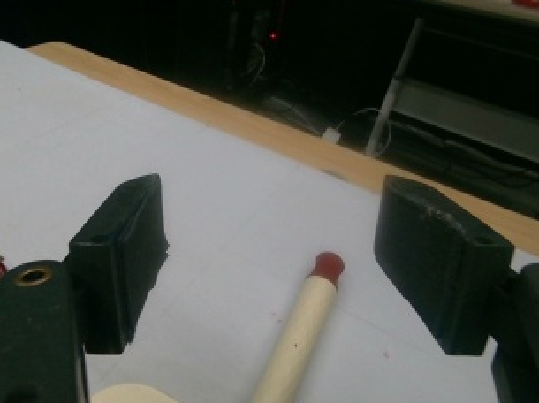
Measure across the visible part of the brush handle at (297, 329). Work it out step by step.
True size ≈ 2.1 cm
Edges: (284, 324), (316, 338)
Apparent size = √((316 - 284)² + (338 - 324)²) = 35 px
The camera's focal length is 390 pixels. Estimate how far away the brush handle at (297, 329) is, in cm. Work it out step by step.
Depth = focal length · true size / apparent size = 390 · 2.1 / 35 = 23.4 cm
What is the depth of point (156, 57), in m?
1.526
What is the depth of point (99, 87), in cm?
49.4
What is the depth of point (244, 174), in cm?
38.2
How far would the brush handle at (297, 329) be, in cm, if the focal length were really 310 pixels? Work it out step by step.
Depth = focal length · true size / apparent size = 310 · 2.1 / 35 = 18.6 cm
